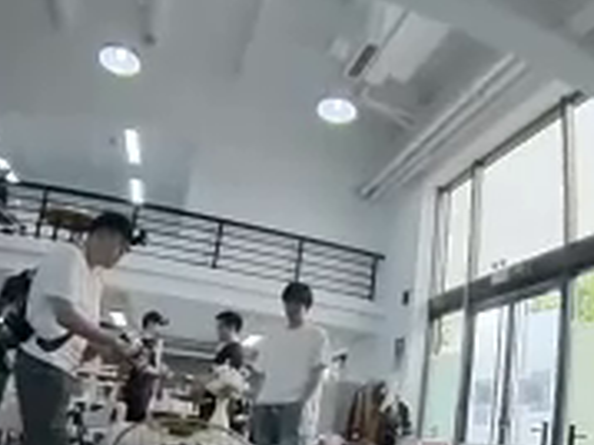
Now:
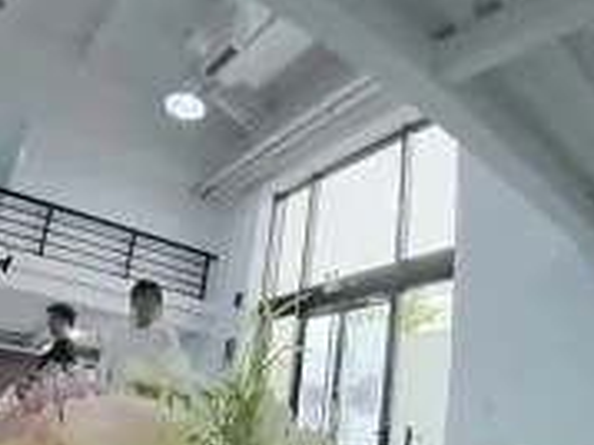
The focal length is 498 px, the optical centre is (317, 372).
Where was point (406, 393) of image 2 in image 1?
[580, 388]
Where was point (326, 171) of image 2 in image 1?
[487, 157]
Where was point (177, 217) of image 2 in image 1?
[343, 220]
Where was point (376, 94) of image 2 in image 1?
[525, 71]
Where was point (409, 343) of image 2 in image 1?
[587, 334]
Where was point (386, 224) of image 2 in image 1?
[553, 206]
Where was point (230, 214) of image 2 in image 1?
[395, 212]
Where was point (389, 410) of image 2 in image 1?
[562, 407]
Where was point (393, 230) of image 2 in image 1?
[560, 212]
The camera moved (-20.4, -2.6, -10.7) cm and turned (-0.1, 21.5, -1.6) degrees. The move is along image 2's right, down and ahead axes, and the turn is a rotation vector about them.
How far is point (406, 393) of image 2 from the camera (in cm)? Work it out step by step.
Match in image 1: (580, 388)
Lens distortion: too large to triangulate
Depth by eye ≈ 488.8 cm
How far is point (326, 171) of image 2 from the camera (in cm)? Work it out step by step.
Match in image 1: (487, 157)
Lens distortion: too large to triangulate
Depth by eye ≈ 651.3 cm
